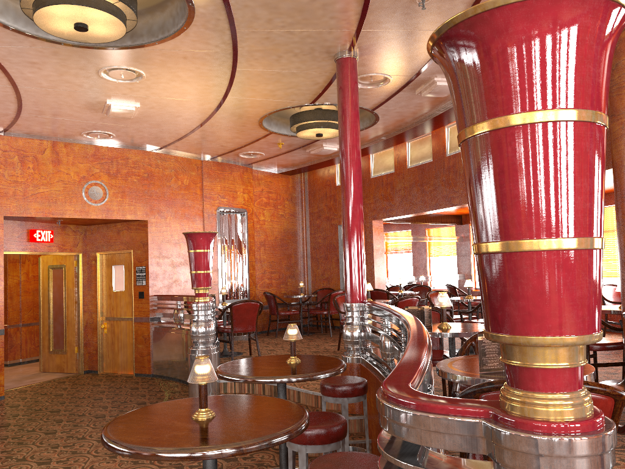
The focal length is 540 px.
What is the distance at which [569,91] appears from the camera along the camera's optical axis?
0.96m

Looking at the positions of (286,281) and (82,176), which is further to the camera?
(286,281)

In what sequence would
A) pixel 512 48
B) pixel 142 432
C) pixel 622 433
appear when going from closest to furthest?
pixel 512 48, pixel 622 433, pixel 142 432

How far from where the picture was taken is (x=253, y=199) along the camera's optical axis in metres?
10.4

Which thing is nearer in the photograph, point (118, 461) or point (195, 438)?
point (195, 438)

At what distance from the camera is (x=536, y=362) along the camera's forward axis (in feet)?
3.30

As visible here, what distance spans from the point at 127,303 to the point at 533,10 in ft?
28.4

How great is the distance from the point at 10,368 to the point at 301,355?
8085 mm

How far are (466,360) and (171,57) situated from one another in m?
4.00

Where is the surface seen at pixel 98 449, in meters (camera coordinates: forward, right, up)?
(4.94, -1.95, -1.89)

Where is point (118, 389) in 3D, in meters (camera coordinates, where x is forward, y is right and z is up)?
(7.59, -2.73, -2.07)

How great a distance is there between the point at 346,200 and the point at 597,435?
4132 mm

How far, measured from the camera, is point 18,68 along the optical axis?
17.1ft

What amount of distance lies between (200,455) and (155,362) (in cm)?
692

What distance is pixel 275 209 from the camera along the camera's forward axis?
35.6 feet

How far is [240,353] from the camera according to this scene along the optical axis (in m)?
7.82

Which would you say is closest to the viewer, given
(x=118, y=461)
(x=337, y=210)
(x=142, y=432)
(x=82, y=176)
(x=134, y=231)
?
(x=142, y=432)

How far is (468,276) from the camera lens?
1158 centimetres

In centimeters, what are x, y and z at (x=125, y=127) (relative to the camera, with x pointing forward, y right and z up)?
(742, -256, 156)

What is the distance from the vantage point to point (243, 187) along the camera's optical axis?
33.0ft

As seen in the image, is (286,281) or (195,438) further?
(286,281)

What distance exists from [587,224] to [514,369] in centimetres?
30

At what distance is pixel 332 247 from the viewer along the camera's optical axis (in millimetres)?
10898
